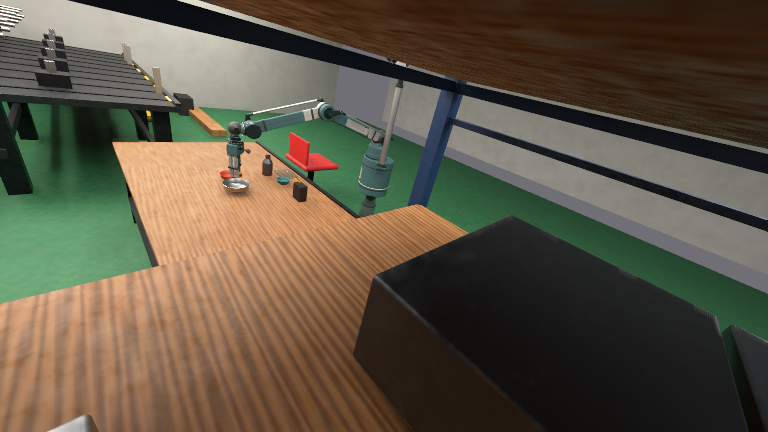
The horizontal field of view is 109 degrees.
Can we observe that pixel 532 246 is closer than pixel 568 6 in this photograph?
No

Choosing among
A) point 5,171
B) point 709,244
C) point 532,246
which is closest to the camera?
point 532,246

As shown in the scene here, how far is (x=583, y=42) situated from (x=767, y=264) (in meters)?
8.516

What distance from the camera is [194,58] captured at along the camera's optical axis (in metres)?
6.165

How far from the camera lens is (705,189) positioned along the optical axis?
544.9 cm

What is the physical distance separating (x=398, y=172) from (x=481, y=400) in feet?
17.531

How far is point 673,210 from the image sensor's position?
5809mm

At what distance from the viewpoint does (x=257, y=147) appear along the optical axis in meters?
2.880

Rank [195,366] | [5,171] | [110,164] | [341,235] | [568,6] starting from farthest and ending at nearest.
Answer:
[110,164] → [5,171] → [341,235] → [195,366] → [568,6]

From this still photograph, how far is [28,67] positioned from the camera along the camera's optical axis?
2.951 meters

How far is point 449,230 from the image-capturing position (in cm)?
120.3

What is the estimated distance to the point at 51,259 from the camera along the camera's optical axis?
1.992 meters

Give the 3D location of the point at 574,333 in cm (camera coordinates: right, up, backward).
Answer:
(32.0, -19.7, -46.8)

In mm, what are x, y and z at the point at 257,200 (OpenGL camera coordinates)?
(-874, 107, -1927)

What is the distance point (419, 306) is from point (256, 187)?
1.970 meters

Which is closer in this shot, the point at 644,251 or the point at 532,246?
the point at 532,246

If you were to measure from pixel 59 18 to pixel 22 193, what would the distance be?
4.432 m

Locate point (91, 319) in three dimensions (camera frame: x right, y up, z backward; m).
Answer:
(-0.557, -0.197, -0.531)

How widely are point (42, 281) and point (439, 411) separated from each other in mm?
2717

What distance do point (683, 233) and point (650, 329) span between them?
7739mm

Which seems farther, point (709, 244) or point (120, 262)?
point (709, 244)

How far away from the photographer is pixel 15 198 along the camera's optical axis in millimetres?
2464

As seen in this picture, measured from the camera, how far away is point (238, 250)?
79.3cm
